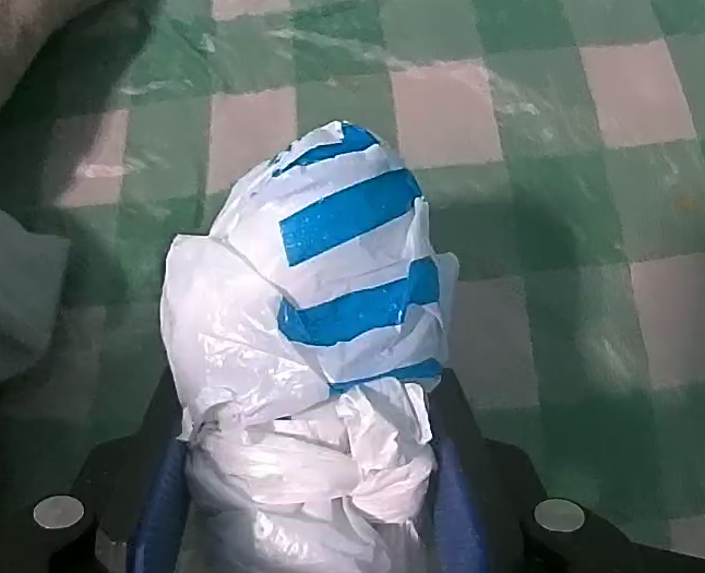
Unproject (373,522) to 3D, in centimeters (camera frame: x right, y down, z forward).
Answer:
(0.4, 3.6, 9.8)

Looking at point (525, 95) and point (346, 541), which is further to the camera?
point (525, 95)

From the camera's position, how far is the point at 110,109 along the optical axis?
21.5cm

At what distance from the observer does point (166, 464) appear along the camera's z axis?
0.295 feet

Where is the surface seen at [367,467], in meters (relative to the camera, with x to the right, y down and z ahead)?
(0.002, 0.026, 0.096)

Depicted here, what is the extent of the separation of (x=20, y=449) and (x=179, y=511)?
0.361 ft

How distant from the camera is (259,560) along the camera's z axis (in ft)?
0.31

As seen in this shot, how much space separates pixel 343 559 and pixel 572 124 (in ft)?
0.47

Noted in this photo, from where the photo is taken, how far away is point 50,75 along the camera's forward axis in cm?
22.2

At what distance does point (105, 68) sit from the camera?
0.724ft

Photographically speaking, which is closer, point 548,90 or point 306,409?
point 306,409

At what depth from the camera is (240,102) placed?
0.21 m

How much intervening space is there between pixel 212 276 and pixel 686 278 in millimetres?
133

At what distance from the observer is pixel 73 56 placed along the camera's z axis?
8.81 inches

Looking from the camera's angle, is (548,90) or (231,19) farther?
(231,19)

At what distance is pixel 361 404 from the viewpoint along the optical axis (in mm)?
95

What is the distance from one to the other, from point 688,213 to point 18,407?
0.662 ft
